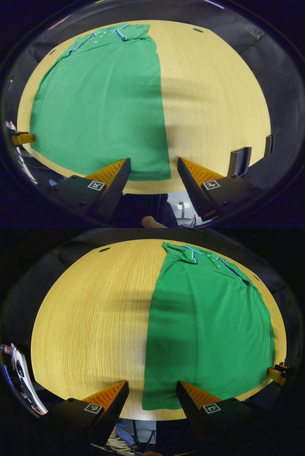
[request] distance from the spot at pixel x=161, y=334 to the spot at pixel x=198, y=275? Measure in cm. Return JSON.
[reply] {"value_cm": 18.1}
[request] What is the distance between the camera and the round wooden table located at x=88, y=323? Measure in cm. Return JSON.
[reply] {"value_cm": 14.8}
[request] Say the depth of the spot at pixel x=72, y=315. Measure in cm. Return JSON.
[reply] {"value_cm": 15.0}
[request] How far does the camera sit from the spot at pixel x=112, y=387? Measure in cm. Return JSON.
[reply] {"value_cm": 11.5}
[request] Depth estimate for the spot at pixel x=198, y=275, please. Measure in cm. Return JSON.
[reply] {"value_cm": 16.4}
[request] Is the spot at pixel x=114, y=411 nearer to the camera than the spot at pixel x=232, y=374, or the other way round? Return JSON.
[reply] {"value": "spot at pixel x=114, y=411"}
